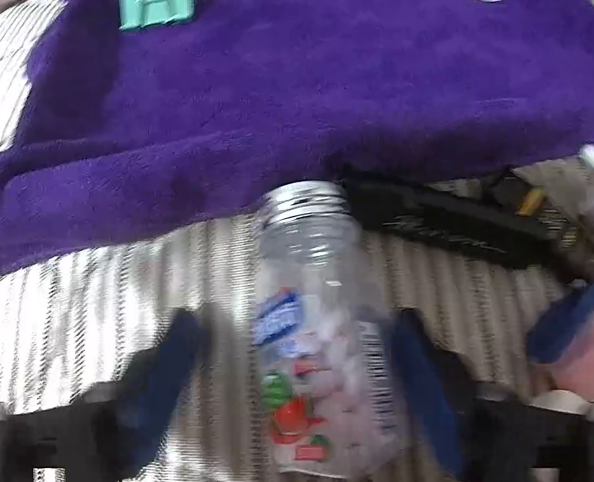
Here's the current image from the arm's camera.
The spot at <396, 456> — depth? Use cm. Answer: Its depth is about 10.5 centimeters.
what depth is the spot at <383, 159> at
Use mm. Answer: It's about 124 millimeters away.
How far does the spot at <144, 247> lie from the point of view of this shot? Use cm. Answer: The depth is 13.7 centimeters.
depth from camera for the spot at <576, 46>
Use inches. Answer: I'd estimate 7.5 inches.
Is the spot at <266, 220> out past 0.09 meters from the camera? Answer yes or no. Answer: yes
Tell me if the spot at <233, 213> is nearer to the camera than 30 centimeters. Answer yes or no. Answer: yes
